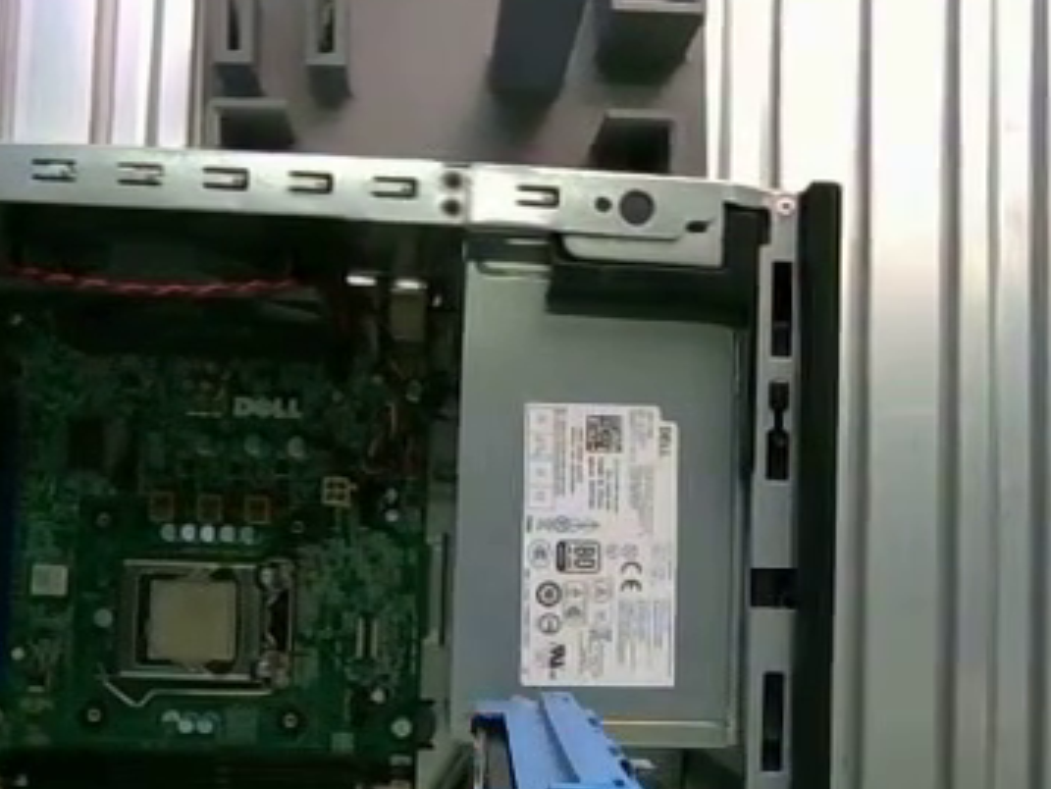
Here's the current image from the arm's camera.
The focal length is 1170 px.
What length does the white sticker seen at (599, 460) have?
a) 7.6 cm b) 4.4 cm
a) 7.6 cm

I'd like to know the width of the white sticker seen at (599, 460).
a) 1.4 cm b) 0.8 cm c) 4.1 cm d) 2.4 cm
c) 4.1 cm

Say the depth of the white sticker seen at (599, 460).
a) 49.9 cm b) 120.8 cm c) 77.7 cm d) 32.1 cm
d) 32.1 cm

